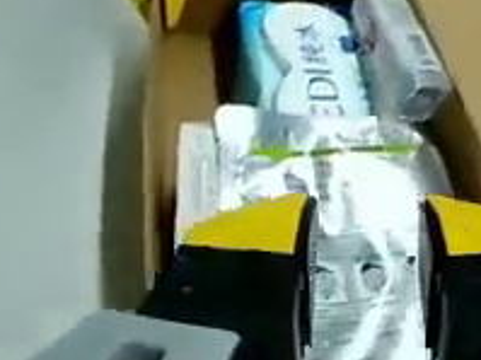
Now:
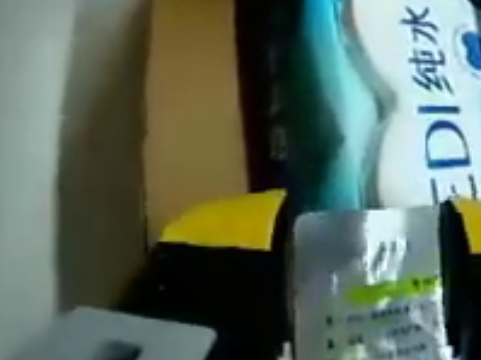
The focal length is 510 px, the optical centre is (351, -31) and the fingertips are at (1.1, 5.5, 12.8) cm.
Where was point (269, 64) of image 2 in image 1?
[231, 73]
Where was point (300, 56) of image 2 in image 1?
[241, 57]
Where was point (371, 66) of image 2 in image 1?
[277, 54]
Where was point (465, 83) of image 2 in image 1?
[337, 59]
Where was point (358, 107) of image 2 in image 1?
[270, 74]
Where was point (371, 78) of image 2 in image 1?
[277, 60]
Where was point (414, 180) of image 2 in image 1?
[300, 103]
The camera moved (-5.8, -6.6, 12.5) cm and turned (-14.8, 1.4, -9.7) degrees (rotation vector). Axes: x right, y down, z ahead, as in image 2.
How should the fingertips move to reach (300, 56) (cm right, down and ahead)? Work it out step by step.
Same point in image 1: (241, 57)
Lens distortion: small
Corrected for the turn = (241, 57) rotated by (14.8, -1.4, 9.7) degrees = (226, -96)
Shift in y = -96 - 56 = -152 px
Pixels from centre = -96 - (-31) = -65 px
Depth = (focal length * move down - pixels from centre * move ahead) / shift = (510 * (-6.6) - (-65) * 12.5) / (-152) = (-3366 - (-812.5)) / (-152) = -2553.5 / (-152) = 16.8 cm
Right of the camera = (x - centre x) * depth / focal length = (300 - 351) * 16.8 / 510 = -1.7 cm
Down from the camera = (y - centre y) * depth / focal length = (56 - (-31)) * 16.8 / 510 = 2.9 cm
From the fingertips = (right, down, depth) - fingertips = (-1.7, 2.9, 16.8) - (1.1, 5.5, 12.8) = (-2.8, -2.6, 4.0) cm
Is that point where the fingertips would close? no
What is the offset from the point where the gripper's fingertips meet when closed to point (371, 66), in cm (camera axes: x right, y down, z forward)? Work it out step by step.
Same point in image 1: (277, 54)
Lens distortion: small
Corrected for the turn = (277, 54) rotated by (14.8, -1.4, 9.7) degrees = (263, -93)
Shift in y = -93 - 66 = -159 px
Pixels from centre = -93 - (-31) = -62 px
Depth = (focal length * move down - pixels from centre * move ahead) / shift = (510 * (-6.6) - (-62) * 12.5) / (-159) = (-3366 - (-775)) / (-159) = -2591 / (-159) = 16.3 cm
Right of the camera = (x - centre x) * depth / focal length = (371 - 351) * 16.3 / 510 = 0.6 cm
Down from the camera = (y - centre y) * depth / focal length = (66 - (-31)) * 16.3 / 510 = 3.1 cm
From the fingertips = (right, down, depth) - fingertips = (0.6, 3.1, 16.3) - (1.1, 5.5, 12.8) = (-0.5, -2.4, 3.5) cm
Is that point where the fingertips would close? no
